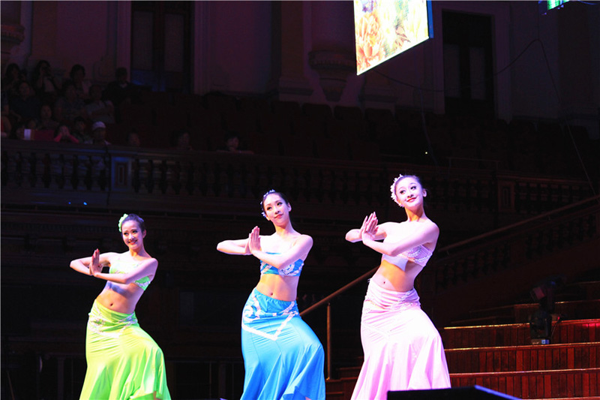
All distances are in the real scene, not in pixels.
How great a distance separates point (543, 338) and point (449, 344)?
3.80 ft

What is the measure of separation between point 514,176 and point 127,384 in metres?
6.62

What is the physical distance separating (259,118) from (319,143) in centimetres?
93

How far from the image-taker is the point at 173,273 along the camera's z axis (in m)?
9.54

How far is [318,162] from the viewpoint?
1012 centimetres

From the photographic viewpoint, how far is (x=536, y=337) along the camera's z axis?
7336 mm

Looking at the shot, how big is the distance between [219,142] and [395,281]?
6.01 meters

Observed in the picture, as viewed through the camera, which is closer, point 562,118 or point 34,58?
point 34,58

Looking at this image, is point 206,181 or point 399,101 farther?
point 399,101

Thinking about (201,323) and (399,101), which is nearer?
(201,323)

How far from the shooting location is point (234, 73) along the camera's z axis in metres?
13.3

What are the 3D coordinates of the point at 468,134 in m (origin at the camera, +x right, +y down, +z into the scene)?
(2.40, -0.93, 12.40)

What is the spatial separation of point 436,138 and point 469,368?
5153 millimetres

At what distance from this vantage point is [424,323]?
494 centimetres

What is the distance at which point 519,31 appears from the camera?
49.2 ft

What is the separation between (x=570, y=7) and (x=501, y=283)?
22.9 ft

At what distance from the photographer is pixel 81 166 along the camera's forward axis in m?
9.27

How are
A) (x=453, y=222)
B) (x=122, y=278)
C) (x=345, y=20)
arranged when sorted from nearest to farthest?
(x=122, y=278)
(x=453, y=222)
(x=345, y=20)

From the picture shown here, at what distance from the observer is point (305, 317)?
10.3 metres

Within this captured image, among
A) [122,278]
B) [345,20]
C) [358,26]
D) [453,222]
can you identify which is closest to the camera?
[122,278]

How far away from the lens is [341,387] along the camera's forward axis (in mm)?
7992

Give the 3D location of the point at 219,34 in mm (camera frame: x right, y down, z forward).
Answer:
(-1241, -2552, 13383)

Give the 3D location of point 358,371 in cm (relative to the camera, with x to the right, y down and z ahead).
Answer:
(54, 158, 800)
